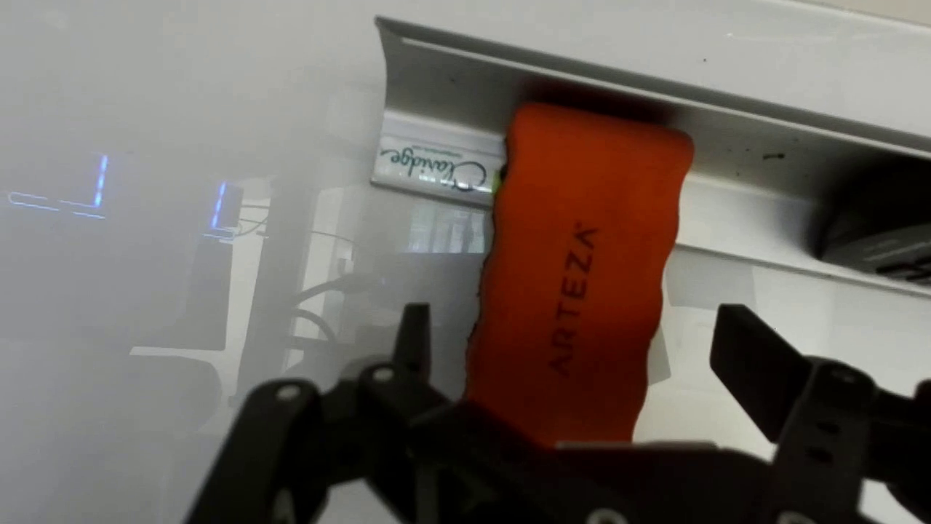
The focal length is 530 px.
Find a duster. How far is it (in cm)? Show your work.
Pixel: (582, 219)
Opposite edges: (485, 262), (663, 297)
Size in pixels = √((663 − 485)² + (297 − 262)²) = 181 px
Actual size ≈ 5.1 cm
Distance = focal length × actual size ÷ size in pixels = 530 × 5.1 ÷ 181 = 14.9 cm
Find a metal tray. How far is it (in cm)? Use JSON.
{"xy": [451, 90], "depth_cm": 16.2}
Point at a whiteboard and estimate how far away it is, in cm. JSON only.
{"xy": [110, 306], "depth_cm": 19.5}
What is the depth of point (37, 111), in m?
0.19
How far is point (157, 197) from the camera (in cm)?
19.6
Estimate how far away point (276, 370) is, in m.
0.20
